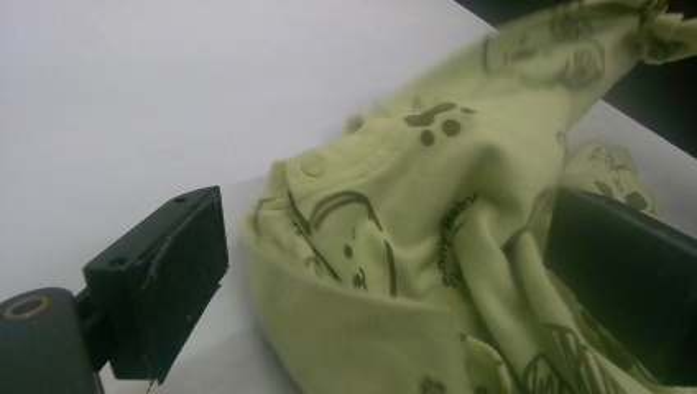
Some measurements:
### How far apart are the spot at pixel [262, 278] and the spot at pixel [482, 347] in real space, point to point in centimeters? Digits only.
9.0

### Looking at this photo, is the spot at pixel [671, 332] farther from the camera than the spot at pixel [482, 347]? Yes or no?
No.

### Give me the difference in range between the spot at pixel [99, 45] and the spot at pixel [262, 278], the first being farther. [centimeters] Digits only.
8.6

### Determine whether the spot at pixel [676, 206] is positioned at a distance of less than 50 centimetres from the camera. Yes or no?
Yes.

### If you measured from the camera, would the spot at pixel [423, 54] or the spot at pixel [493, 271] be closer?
spot at pixel [493, 271]

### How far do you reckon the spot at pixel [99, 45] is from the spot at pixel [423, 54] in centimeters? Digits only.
26.4

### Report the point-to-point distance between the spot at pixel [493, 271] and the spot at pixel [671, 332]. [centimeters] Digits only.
9.4

